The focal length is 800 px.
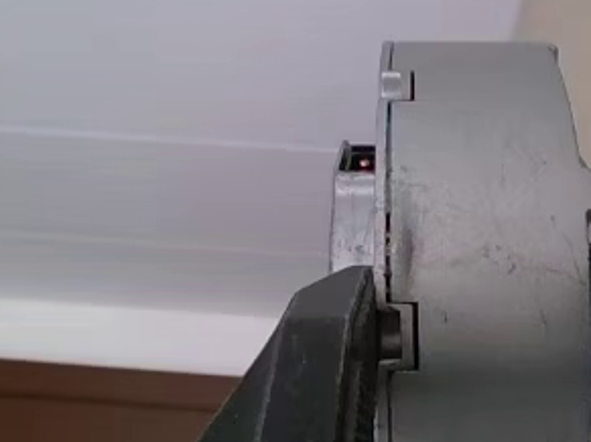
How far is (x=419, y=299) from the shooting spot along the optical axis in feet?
0.312

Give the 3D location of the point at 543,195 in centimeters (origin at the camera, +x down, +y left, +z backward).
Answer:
(-0.3, -3.2, -9.9)

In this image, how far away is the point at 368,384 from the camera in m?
0.081

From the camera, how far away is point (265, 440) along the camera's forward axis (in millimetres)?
67

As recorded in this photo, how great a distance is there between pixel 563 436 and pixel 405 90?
0.053m

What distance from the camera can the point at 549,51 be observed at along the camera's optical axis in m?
0.120

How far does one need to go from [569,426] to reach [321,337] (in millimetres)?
37

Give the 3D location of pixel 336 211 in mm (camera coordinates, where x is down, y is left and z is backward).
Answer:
(-1, -6, -119)

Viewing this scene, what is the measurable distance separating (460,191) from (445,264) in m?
0.011

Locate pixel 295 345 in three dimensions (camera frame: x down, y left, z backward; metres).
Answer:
(0.012, 0.000, -0.077)

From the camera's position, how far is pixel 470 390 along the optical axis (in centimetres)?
9.4

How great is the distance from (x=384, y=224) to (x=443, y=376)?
0.80 inches

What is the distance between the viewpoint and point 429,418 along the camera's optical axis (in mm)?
96

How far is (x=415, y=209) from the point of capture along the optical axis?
0.101 meters

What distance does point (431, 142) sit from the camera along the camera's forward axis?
0.107m

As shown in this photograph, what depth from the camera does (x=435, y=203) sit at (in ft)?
0.330
